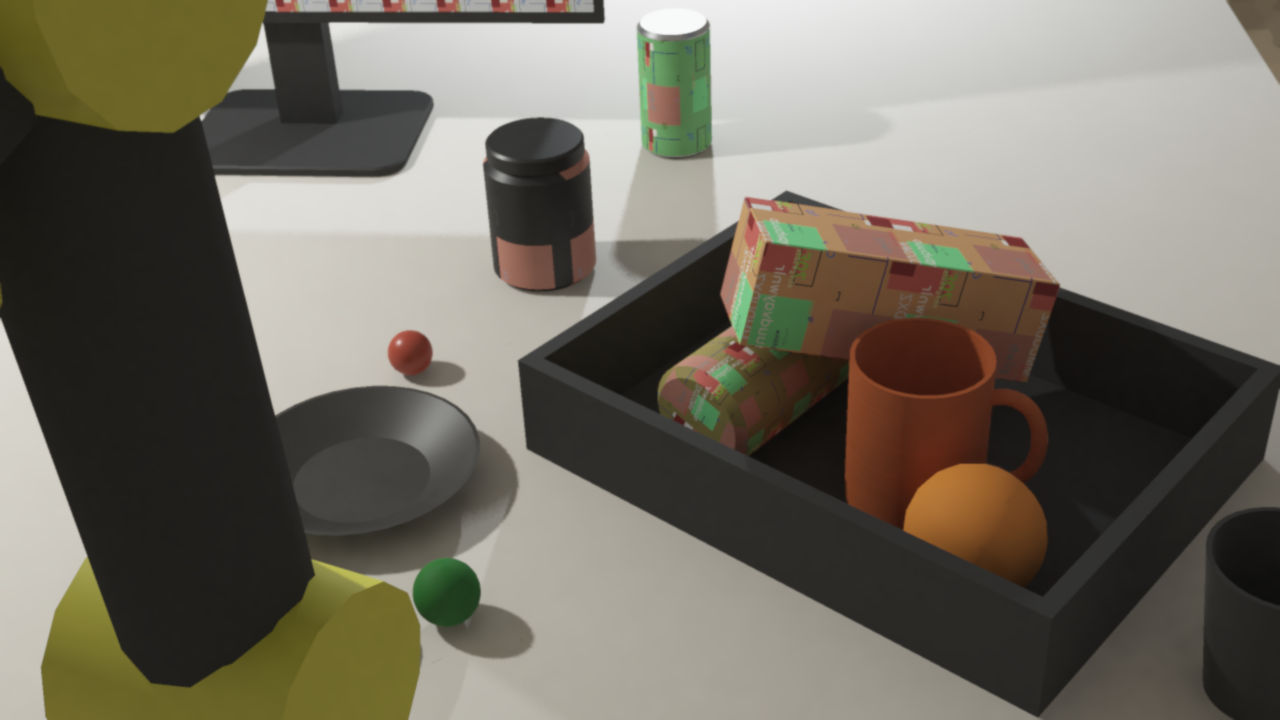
Input: Could you figure out which of the ball near (x=410, y=352) and the mug near (x=920, y=425) is farther away?
Output: It's the ball.
Input: How much is the distance from the jar near (x=539, y=204) to the ball near (x=410, y=352) in centimeters?
Output: The distance is about 15.9 cm.
Input: Give me the direct distance from the mug near (x=920, y=425) to the spot at pixel (x=723, y=251). [centimeters]
Output: Straight line: 28.0 cm.
Input: Depth estimate for the jar near (x=539, y=204), please. [centimeters]
Output: 124.5 cm from the camera.
Input: Tell me which of the spot at pixel (x=241, y=87) and the spot at pixel (x=918, y=468) is more distant from the lens.
Output: Farther: the spot at pixel (x=241, y=87)
Input: Compute the depth of the spot at pixel (x=409, y=476) in camera coordinates. [centimeters]
Output: Its depth is about 109.7 cm.
Input: between the spot at pixel (x=118, y=61) and the spot at pixel (x=723, y=251) which is further from camera
Output: the spot at pixel (x=723, y=251)
Input: From the camera's point of view, is the spot at pixel (x=530, y=393) more than 200 cm away? Write 1 for yes and 0 for no.
Output: 0
